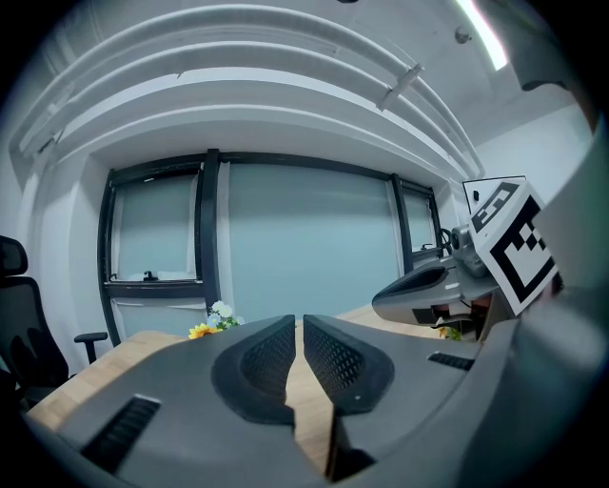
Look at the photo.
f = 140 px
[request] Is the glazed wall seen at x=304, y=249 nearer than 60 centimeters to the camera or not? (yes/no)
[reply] No
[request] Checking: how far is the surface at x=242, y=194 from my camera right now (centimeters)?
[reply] About 89.7 centimeters
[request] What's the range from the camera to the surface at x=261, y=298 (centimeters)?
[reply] About 88.0 centimeters
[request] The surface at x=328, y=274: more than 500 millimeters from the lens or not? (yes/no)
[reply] Yes
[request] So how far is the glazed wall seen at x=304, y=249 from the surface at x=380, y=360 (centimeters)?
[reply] About 94.7 centimeters
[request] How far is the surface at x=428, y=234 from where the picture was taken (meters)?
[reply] About 1.520 meters
